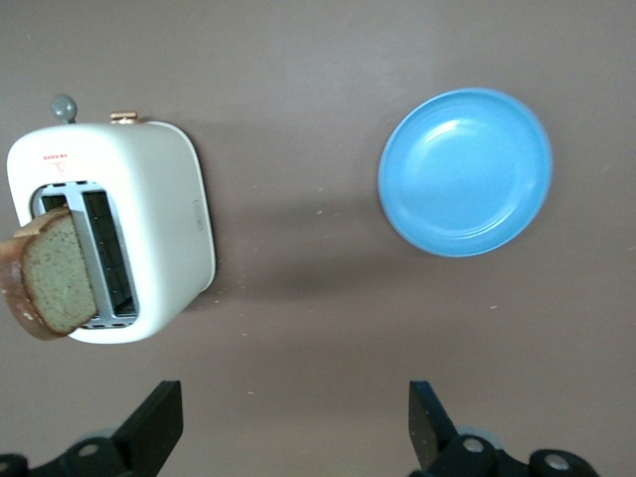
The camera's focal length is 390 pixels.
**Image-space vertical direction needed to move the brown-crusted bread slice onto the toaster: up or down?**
up

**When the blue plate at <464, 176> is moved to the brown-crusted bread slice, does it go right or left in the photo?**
left

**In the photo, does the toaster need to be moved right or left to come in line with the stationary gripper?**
right

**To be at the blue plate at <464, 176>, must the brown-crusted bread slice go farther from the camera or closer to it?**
farther

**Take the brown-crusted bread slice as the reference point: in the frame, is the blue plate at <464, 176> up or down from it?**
up

